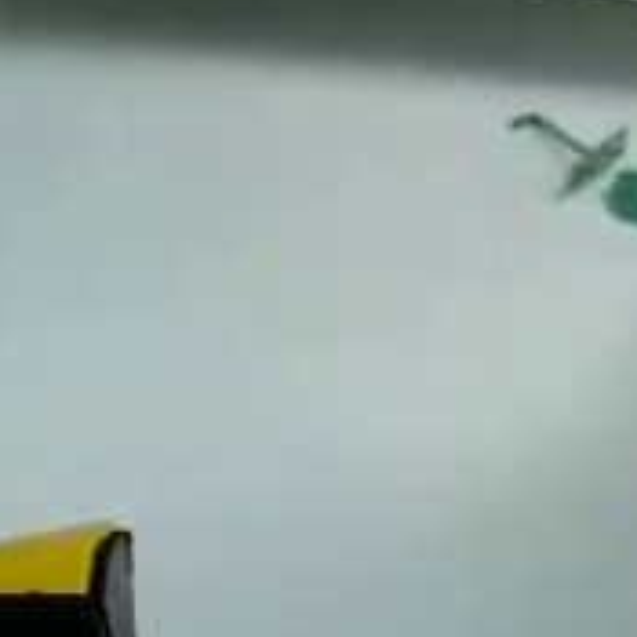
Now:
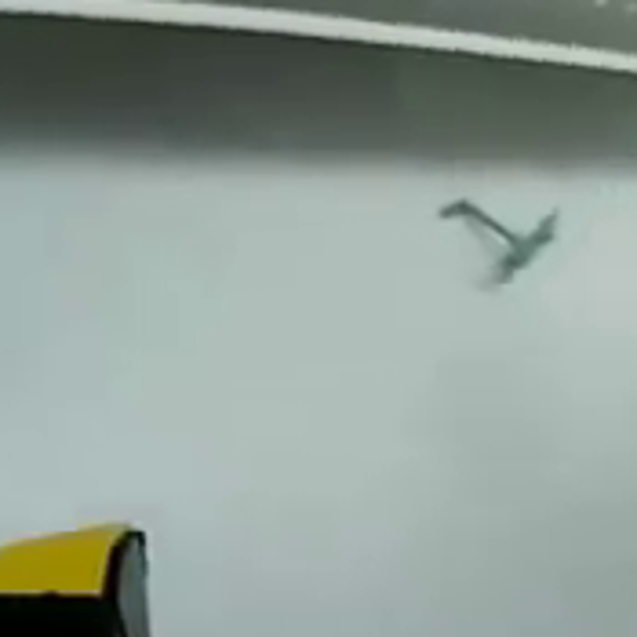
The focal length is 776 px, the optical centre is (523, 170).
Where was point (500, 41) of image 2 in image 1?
out of view
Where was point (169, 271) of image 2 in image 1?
[237, 162]
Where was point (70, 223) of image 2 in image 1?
[141, 114]
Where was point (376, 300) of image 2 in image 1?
[443, 201]
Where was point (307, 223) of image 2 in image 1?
[376, 126]
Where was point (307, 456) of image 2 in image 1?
[368, 347]
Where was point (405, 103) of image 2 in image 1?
[475, 23]
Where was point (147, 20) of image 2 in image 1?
out of view
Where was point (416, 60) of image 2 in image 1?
out of view
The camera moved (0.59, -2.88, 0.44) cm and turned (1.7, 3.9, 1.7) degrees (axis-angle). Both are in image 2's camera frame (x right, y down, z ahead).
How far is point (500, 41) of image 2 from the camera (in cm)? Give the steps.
Match in image 1: out of view, so can't triangulate
Estimated depth ≈ 44.2 cm
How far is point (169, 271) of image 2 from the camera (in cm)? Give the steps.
Match in image 1: (237, 162)
Lens distortion: too large to triangulate
Estimated depth ≈ 26.6 cm
